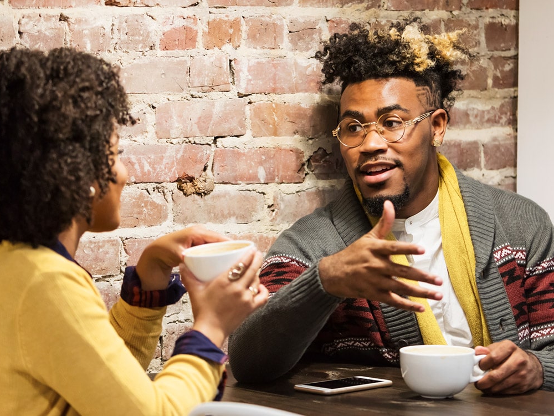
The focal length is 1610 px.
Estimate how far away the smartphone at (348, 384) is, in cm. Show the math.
Opposite edges: (302, 391), (389, 379)
Physical size across the view ≈ 16.3 cm
Apparent size = sqrt((389 - 302)^2 + (391 - 379)^2) = 88 px
Depth = focal length * physical size / apparent size = 1610 * 16.3 / 88 = 298.2 cm
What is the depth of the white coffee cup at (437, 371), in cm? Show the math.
Opposite edges: (400, 371), (483, 371)
Physical size across the view ≈ 14.9 cm
Apparent size = 483 - 400 = 83 px
Depth = focal length * physical size / apparent size = 1610 * 14.9 / 83 = 289.0 cm
